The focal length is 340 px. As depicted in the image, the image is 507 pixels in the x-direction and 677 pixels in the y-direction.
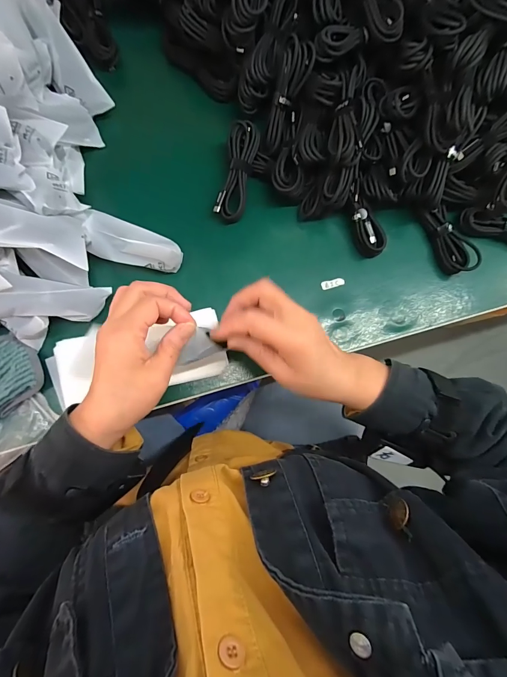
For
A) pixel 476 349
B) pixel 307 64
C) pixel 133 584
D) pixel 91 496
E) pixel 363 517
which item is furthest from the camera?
pixel 476 349

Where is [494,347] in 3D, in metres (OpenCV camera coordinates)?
(0.855, 0.033, 1.191)

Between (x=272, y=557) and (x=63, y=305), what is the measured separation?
0.305m

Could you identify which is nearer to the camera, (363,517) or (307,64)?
(363,517)

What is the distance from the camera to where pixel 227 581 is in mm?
180

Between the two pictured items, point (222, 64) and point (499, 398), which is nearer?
point (499, 398)

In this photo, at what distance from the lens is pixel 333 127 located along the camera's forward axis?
1.193ft

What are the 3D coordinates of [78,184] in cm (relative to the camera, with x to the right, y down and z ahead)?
(-19.3, -17.0, 37.2)

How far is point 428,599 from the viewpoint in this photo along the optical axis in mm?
181

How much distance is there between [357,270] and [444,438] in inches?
8.44

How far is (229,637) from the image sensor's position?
15.7cm

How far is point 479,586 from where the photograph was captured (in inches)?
6.78

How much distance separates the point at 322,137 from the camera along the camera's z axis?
38.5cm

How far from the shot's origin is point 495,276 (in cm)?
43.3

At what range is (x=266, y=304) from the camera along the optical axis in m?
0.290

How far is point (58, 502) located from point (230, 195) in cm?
35.1

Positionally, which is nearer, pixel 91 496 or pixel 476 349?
pixel 91 496

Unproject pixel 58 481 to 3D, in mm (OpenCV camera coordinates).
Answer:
(-150, 110, 258)

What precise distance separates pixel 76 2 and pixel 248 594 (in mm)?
631

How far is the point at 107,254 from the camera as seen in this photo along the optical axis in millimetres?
372

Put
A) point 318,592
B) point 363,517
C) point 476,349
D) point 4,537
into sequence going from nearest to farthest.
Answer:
1. point 318,592
2. point 363,517
3. point 4,537
4. point 476,349

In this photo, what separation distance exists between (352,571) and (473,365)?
1264mm

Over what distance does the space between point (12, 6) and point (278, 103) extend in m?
0.288
